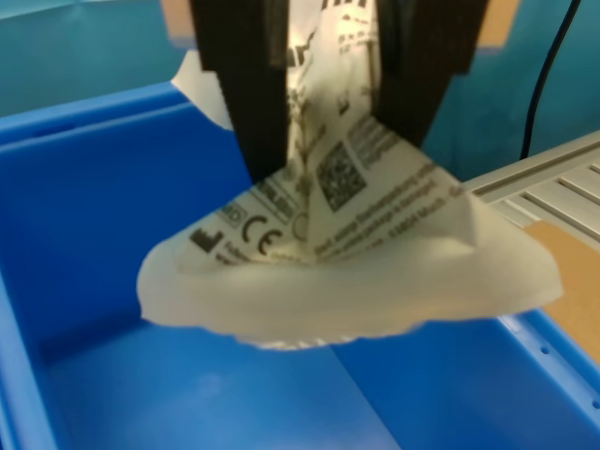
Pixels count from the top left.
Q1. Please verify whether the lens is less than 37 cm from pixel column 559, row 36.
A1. nope

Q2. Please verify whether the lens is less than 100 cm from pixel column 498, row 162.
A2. yep

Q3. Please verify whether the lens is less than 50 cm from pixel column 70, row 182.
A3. yep

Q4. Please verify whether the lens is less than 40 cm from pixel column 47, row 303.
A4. yep

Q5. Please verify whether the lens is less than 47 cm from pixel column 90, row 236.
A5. yep

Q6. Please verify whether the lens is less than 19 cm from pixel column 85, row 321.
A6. nope

